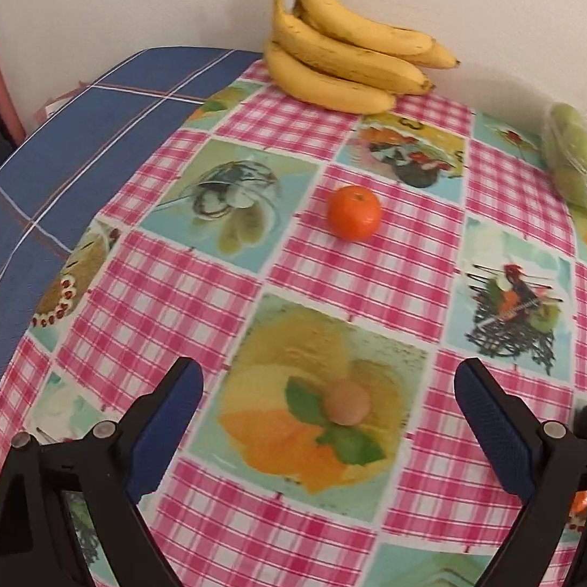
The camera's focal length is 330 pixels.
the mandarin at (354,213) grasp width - 0.04 meters
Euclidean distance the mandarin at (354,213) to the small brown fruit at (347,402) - 0.12 meters
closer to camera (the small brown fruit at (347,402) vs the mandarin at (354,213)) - The small brown fruit
